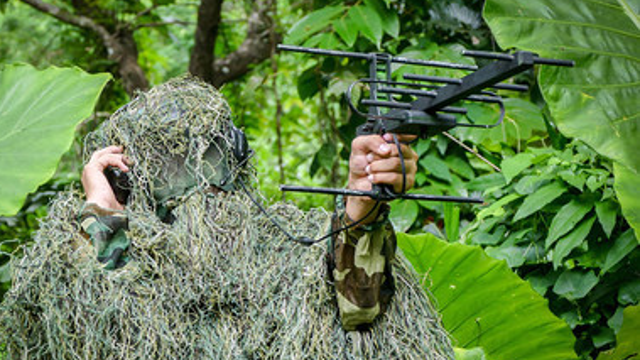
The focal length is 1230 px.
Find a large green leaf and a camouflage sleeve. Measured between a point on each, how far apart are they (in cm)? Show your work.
Large green leaf: pixel (493, 310), depth ≈ 242.8 cm
Camouflage sleeve: pixel (363, 267), depth ≈ 193.2 cm
Offset across the image ≈ 31.5 cm
Depth offset = 242.8 - 193.2 = 49.6 cm
Straight-line distance = sqrt(offset across the image^2 + depth offset^2) = sqrt(31.5^2 + 49.6^2) = 58.8 cm
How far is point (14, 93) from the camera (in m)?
2.48
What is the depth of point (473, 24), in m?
3.55
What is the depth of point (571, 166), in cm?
266.9
